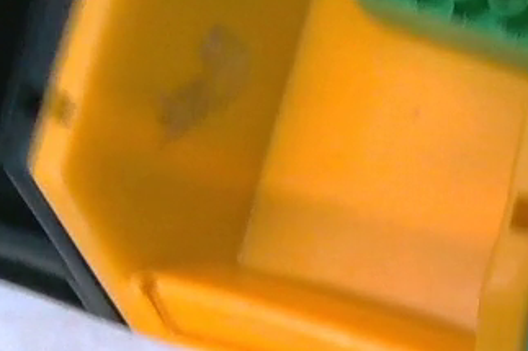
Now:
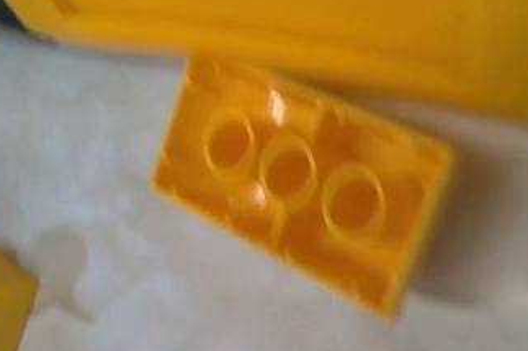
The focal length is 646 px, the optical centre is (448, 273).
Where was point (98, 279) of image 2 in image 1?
out of view
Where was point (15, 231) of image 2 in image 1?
out of view
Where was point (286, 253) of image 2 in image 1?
out of view
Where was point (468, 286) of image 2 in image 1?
out of view
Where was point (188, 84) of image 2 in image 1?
out of view
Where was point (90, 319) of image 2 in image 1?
out of view
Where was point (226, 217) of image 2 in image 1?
out of view
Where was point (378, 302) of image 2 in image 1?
out of view
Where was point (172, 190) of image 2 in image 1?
out of view
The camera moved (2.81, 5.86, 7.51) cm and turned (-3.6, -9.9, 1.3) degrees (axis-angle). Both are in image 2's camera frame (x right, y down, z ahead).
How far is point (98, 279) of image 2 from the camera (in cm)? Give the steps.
Match in image 1: out of view, so can't triangulate
Depth ≈ 17.5 cm
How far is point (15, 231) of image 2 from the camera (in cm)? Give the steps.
Match in image 1: out of view, so can't triangulate
Depth ≈ 19.0 cm
